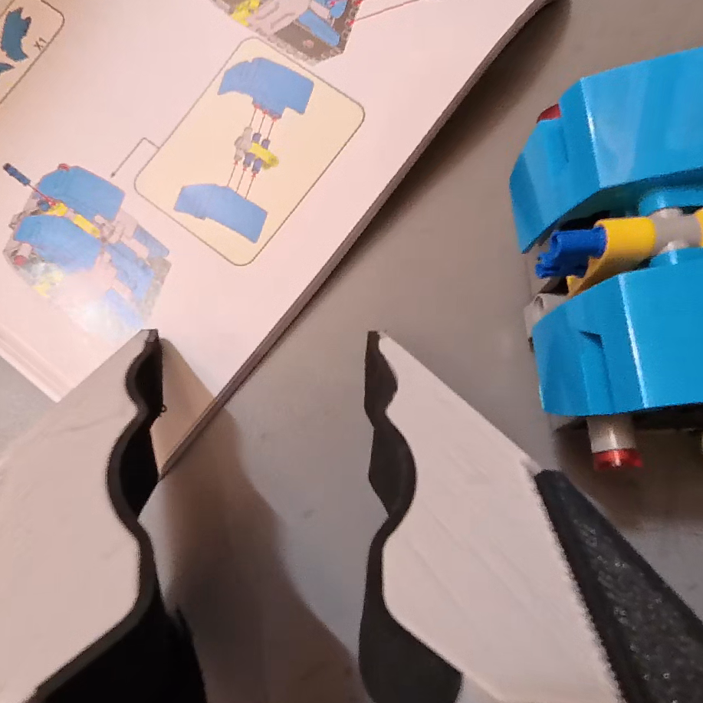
### If I'm looking through this camera, how far away is the surface at 24,0?
17.4 centimeters

### If I'm looking through this camera, how far away is the surface at 28,589?
6.7 centimeters

### If I'm looking through this camera, how far away is the surface at 556,624?
7.2 centimeters

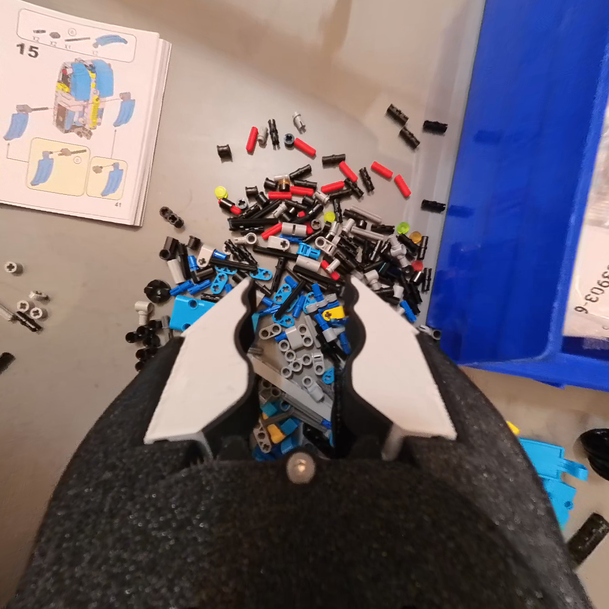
### If I'm looking through this camera, how far away is the surface at 236,487?
4.9 centimeters

### If I'm looking through this camera, how far away is the surface at 203,49?
17.5 centimeters

### If I'm looking through this camera, how far away is the surface at 62,129?
16.8 centimeters

